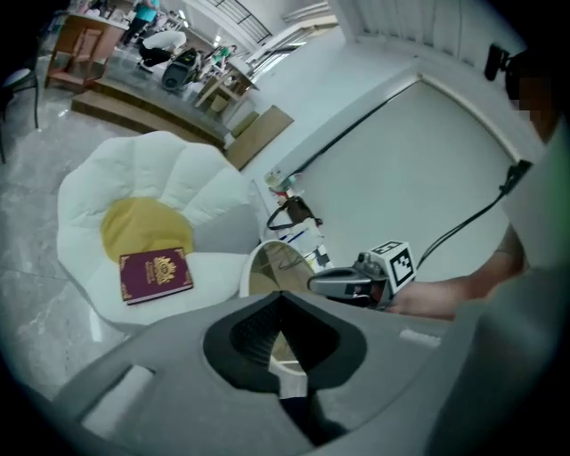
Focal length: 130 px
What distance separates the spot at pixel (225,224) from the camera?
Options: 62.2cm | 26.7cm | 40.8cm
62.2cm
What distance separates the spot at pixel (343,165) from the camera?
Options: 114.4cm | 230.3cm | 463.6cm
114.4cm
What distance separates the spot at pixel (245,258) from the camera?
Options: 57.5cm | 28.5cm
57.5cm
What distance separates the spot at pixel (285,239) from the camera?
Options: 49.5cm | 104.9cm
104.9cm
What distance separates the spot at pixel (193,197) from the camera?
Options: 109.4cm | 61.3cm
61.3cm
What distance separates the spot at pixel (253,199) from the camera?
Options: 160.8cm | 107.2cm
107.2cm
